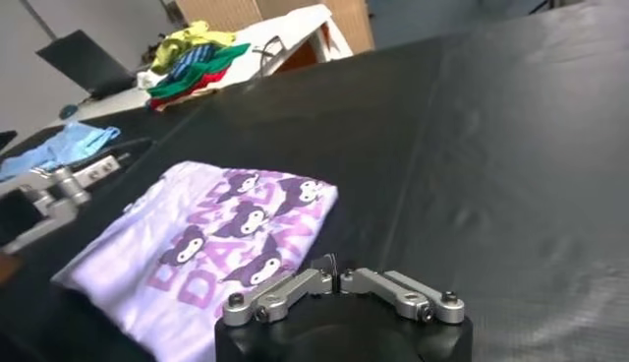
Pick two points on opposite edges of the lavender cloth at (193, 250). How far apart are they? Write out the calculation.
Physical span ≈ 19.5 cm
Opposite edges: (123, 330), (265, 171)
Span in the image = √((265 − 123)² + (330 − 171)²) = 213 px
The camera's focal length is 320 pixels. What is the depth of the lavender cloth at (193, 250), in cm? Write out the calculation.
Distance = focal length × physical span / span in the image = 320 × 19.5 / 213 = 29.3 cm
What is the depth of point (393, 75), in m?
0.48
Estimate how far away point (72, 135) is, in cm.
98.0
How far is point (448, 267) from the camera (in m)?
0.23
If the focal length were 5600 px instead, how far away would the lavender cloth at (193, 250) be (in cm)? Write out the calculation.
Distance = focal length × physical span / span in the image = 5600 × 19.5 / 213 = 512.7 cm
